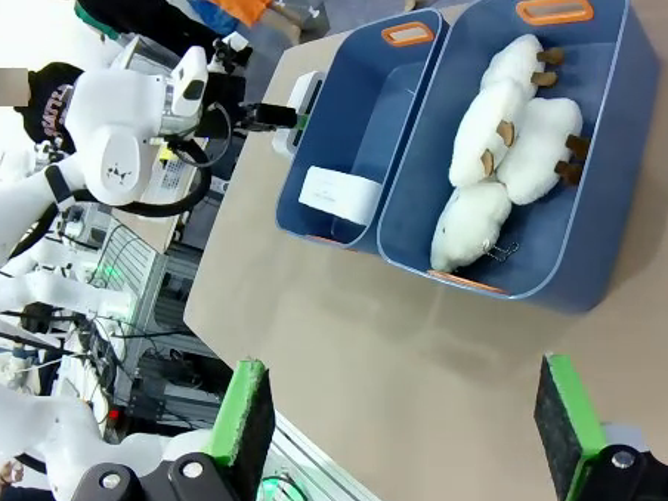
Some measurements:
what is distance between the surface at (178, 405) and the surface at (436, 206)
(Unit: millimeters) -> 1825 millimeters
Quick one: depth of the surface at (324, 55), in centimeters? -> 91.7 centimeters
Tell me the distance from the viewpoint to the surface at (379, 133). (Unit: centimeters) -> 69.5 centimeters
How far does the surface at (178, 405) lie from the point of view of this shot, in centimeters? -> 205.5 centimeters
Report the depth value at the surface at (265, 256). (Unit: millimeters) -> 857 millimeters
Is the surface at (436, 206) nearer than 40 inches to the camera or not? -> Yes
